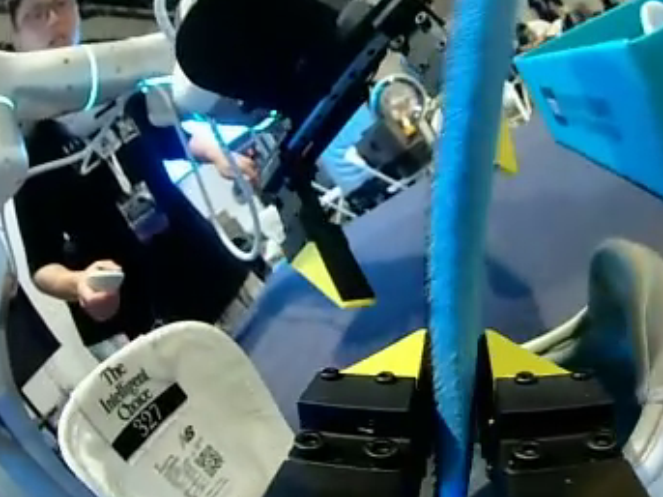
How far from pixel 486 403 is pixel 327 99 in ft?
0.55

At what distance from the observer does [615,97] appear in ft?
0.81

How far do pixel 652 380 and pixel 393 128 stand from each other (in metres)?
2.89

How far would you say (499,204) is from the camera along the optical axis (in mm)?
484

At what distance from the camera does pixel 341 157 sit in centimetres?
322.0

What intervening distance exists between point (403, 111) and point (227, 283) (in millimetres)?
2599

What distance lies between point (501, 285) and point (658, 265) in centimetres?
25.7

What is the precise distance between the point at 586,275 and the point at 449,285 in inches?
9.85

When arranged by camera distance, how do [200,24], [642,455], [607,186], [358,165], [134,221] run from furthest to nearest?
[358,165], [134,221], [607,186], [200,24], [642,455]

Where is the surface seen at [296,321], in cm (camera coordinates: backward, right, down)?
(-59.1, -5.4, 10.6)

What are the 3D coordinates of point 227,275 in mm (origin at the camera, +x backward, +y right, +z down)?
(-1009, -267, 73)

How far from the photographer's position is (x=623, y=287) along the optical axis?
0.09 metres

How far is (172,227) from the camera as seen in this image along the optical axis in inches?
35.60

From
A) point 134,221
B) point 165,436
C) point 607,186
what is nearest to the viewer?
point 165,436

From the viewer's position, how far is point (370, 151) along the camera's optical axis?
2734 mm

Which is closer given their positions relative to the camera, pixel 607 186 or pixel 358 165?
pixel 607 186

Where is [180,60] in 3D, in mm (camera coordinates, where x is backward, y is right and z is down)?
(-173, -79, -83)

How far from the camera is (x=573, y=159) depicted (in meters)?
0.44

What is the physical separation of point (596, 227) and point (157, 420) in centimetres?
34.6

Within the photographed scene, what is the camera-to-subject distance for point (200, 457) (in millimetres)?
134

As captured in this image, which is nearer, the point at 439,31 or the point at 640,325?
the point at 640,325

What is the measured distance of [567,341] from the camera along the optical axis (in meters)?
0.12

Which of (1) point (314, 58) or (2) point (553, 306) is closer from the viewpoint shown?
(1) point (314, 58)
